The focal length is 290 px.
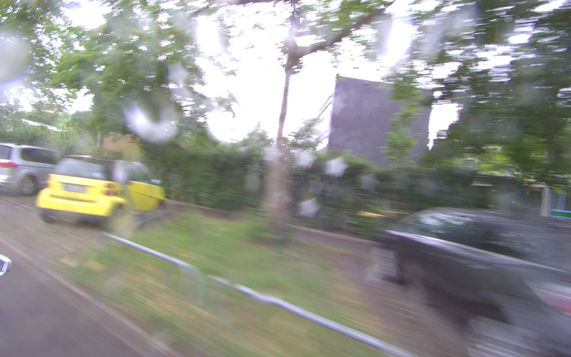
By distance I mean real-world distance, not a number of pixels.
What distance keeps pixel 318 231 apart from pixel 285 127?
4037 mm

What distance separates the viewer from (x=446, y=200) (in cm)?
750

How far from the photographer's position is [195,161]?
12.5 metres

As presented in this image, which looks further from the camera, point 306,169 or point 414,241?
point 306,169

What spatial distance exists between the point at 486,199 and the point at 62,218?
9709 millimetres

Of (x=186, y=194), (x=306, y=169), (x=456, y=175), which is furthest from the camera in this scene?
(x=186, y=194)

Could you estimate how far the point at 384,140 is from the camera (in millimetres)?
30389

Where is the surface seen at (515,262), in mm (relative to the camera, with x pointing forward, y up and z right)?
(2532, -631, 1973)

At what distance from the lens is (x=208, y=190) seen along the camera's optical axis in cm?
1184

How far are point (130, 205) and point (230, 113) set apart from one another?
12.0m

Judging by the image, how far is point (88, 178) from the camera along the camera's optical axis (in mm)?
6043

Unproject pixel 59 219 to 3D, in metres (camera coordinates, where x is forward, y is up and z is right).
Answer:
(6.08, -0.65, -4.71)

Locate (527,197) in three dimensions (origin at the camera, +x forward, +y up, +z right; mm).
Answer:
(6887, -261, 5643)

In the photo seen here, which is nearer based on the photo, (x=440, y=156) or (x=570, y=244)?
(x=570, y=244)

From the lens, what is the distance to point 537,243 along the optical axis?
2548mm

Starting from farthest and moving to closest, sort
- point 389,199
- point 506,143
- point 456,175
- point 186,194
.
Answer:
point 186,194, point 389,199, point 456,175, point 506,143

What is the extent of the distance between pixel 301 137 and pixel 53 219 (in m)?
14.6

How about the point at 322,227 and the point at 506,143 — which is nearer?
the point at 506,143

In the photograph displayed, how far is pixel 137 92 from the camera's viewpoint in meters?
11.4

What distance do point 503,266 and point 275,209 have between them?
162 inches

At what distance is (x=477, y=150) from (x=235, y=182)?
25.8ft

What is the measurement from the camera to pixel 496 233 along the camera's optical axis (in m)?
2.93

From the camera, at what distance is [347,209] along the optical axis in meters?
8.99
